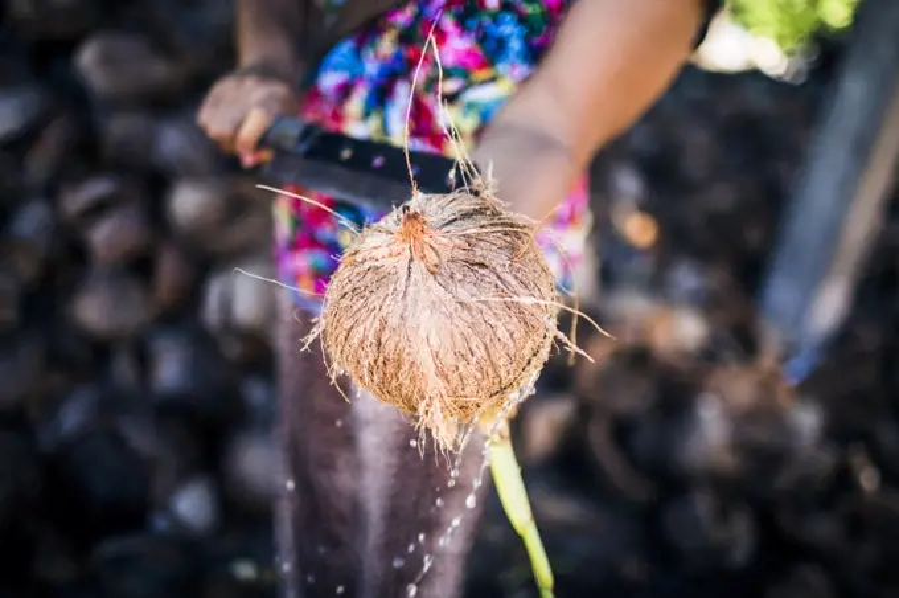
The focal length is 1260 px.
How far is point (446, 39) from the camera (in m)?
0.80
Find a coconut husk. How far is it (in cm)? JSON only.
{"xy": [443, 310], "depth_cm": 64.5}
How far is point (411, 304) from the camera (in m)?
0.65
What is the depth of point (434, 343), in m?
0.65
